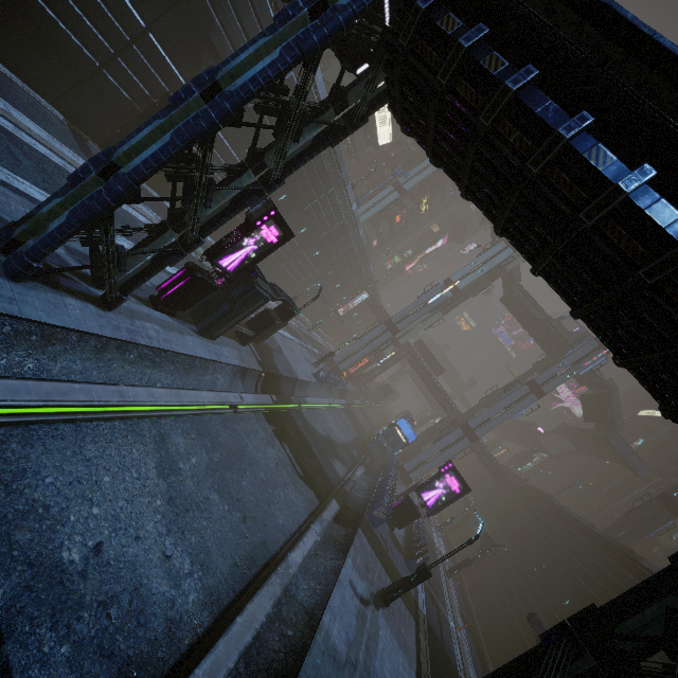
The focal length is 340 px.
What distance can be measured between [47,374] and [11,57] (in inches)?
624

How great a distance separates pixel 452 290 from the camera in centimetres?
4241

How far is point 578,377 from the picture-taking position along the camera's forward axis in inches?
2020

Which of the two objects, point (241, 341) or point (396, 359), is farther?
point (396, 359)

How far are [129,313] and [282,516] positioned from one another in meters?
9.93

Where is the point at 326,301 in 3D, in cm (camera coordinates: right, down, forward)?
(-167, -516, 4653)

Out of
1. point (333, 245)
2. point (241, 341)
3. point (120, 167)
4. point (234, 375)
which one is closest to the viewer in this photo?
point (120, 167)

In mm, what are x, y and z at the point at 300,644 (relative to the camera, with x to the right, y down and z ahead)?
(-1066, 8424, 9344)

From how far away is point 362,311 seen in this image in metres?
71.5

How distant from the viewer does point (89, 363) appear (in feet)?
31.0

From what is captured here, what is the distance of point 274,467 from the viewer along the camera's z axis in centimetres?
1630

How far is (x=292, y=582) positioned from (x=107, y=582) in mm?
6940

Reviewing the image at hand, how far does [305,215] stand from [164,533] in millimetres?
31184

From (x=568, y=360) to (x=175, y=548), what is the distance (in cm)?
4248

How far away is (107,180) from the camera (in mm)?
7691

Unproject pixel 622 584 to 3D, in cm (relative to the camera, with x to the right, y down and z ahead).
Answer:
(2039, 1765, 2439)

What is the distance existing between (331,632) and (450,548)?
124 ft

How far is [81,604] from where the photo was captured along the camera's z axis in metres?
6.24

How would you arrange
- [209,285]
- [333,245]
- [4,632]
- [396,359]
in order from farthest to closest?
[396,359] → [333,245] → [209,285] → [4,632]

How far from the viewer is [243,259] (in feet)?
45.0

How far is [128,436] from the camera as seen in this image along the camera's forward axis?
9609 mm

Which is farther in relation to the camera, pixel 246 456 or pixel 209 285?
pixel 246 456

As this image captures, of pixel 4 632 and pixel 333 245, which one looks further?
pixel 333 245
